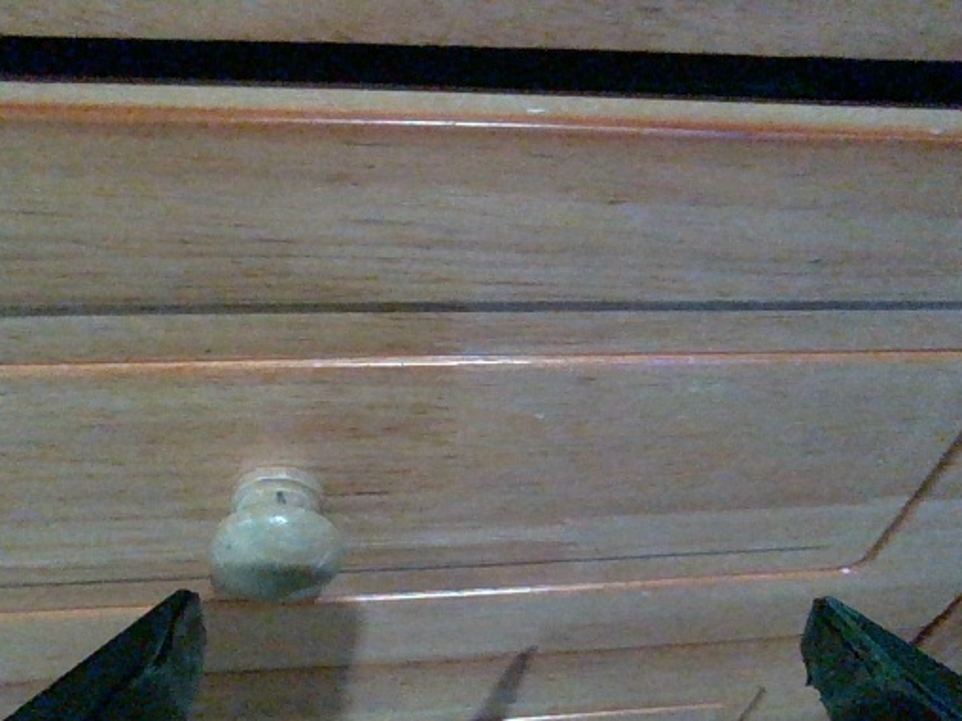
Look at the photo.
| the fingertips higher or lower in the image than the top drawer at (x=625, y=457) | Lower |
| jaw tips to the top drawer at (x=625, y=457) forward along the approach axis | 0.050m |
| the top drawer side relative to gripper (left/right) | Right |
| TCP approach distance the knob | 0.030m |
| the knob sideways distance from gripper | Left: 0.036m |
